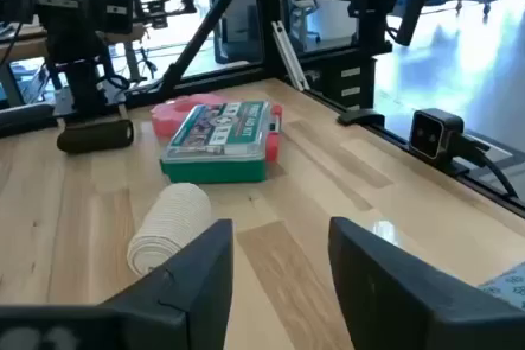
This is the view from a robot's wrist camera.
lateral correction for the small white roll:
left
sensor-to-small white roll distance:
31.1 cm
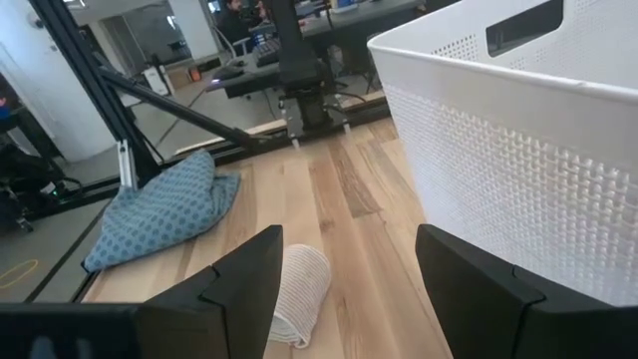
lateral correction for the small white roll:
left
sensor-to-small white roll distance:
30.8 cm
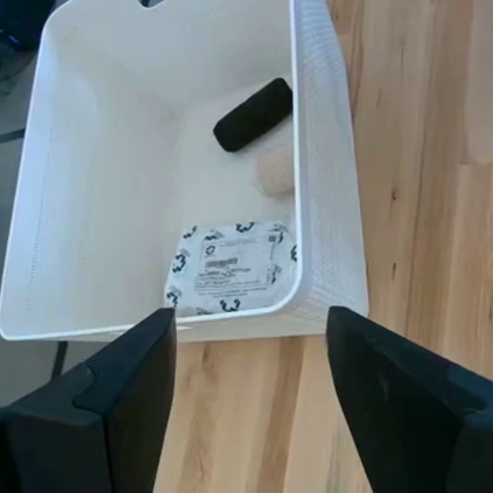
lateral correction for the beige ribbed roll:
right
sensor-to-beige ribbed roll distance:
52.0 cm
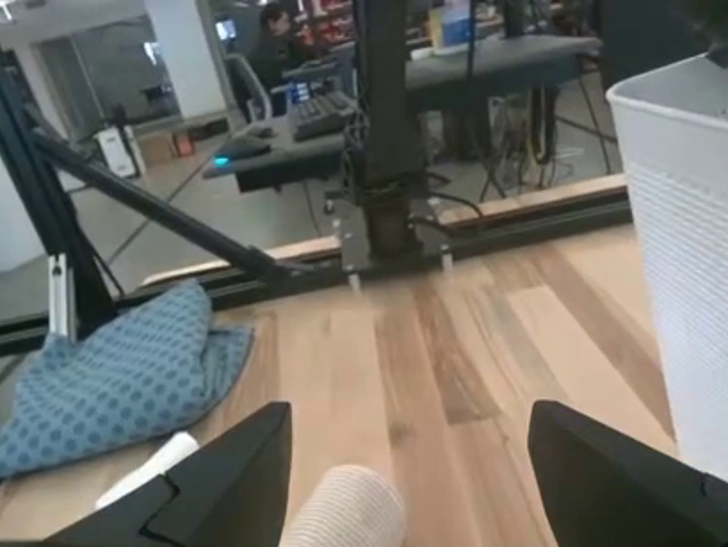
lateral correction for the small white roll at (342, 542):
left
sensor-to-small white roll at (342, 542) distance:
28.9 cm
